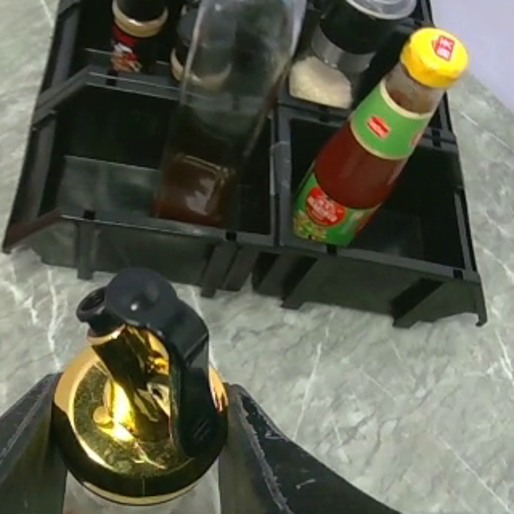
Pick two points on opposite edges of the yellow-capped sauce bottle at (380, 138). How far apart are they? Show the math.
True span: about 4.1 cm
Edge pixels: (349, 119), (408, 155)
Span in the image = sqrt((408 - 349)^2 + (155 - 119)^2) = 69 px
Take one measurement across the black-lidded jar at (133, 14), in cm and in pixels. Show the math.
True span: about 3.9 cm
Edge pixels: (113, 12), (166, 18)
Span in the image = sqrt((166 - 113)^2 + (18 - 12)^2) = 53 px
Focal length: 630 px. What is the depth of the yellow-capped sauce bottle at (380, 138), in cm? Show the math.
Depth = focal length * true span / span in the image = 630 * 4.1 / 69 = 37.4 cm
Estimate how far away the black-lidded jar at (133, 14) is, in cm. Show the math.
Depth = focal length * true span / span in the image = 630 * 3.9 / 53 = 46.4 cm
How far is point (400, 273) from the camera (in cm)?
41.1
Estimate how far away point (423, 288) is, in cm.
43.2
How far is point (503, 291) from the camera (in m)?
0.514
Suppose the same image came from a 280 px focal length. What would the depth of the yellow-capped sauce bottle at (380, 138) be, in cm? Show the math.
Depth = focal length * true span / span in the image = 280 * 4.1 / 69 = 16.6 cm
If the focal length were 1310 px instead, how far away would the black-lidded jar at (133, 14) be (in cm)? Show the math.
Depth = focal length * true span / span in the image = 1310 * 3.9 / 53 = 96.4 cm
